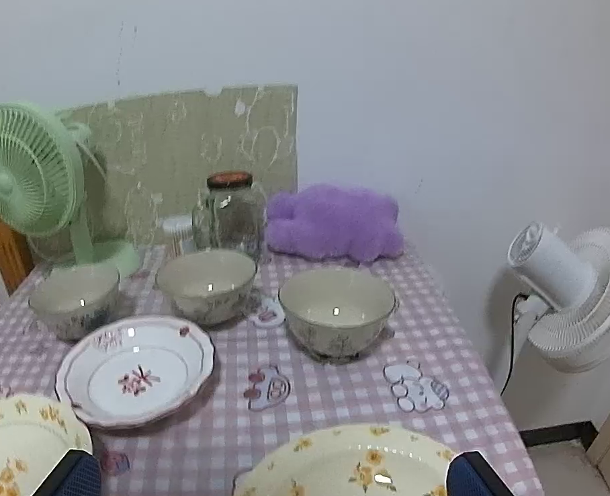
Between the spot at (523,140) and the spot at (35,169), which is further from where the shot was taken?
=> spot at (523,140)
Camera distance of the spot at (580,247) (cm)?
=> 68.3
What's the distance between the spot at (580,247) and the spot at (561,488) (cm)?
=> 84.5
How far is the spot at (8,310) from where the picture was taken (cm)?
=> 54.7
Which is farther from the spot the photo was taken from, the spot at (561,488) or the spot at (314,232)?
=> spot at (561,488)
